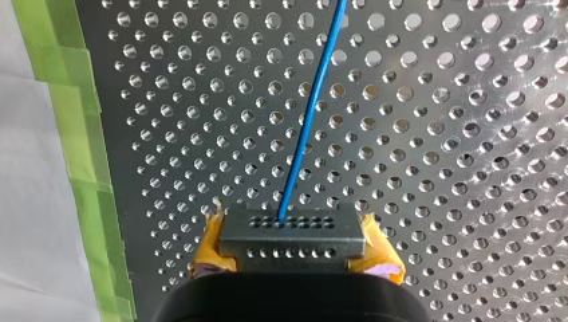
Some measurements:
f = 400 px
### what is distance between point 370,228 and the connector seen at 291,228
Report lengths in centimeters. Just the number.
2.6

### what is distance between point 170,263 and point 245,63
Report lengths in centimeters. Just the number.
19.7

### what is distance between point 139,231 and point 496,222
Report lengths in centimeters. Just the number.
27.5

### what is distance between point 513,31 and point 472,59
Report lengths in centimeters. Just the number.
2.3

